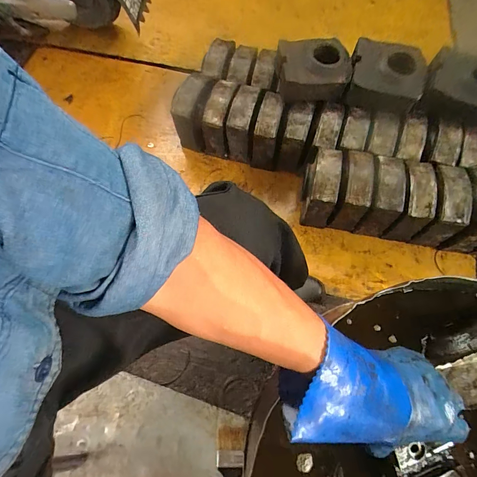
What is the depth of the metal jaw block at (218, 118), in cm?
92.8
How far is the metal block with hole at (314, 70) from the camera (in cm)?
84.8
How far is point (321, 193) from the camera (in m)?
0.809
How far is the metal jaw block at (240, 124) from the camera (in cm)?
92.9
